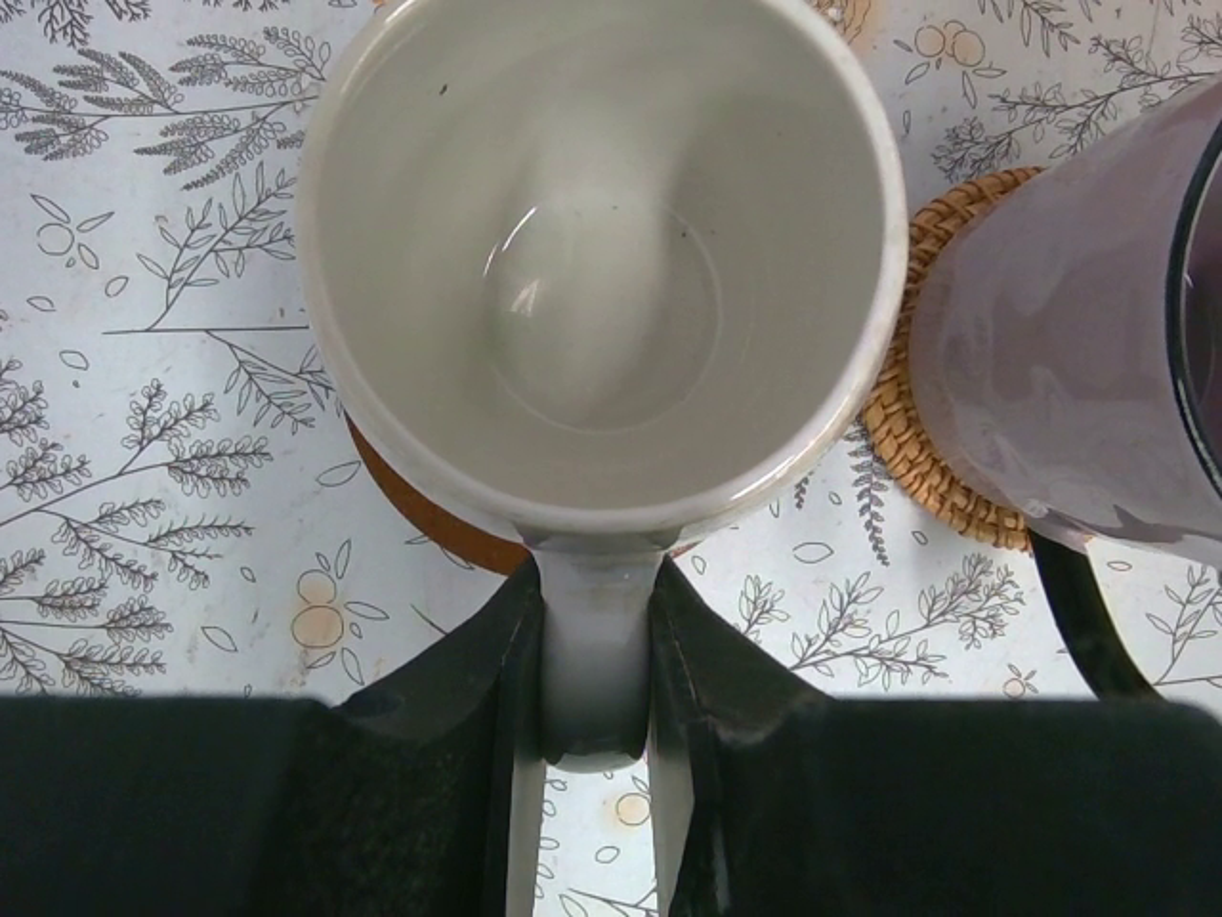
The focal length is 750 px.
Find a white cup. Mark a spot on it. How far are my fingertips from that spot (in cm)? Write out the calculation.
Where the fingertips would meet: pixel (597, 562), depth ≈ 14.9 cm
White cup: pixel (604, 230), depth ≈ 14.5 cm
Ahead = object depth − fingertip depth = 14.5 − 14.9 = -0.4 cm
Right of the fingertips ≈ 0.1 cm
Down from the fingertips ≈ -6.5 cm
Total distance = √(ahead² + right² + down²) = √((-0.4)² + 0.1² + (-6.5)²) = 6.5 cm
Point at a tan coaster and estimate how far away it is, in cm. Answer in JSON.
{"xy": [888, 415], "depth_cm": 18.7}
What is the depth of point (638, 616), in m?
0.110
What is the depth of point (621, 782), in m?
0.192
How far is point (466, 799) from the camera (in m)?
0.067
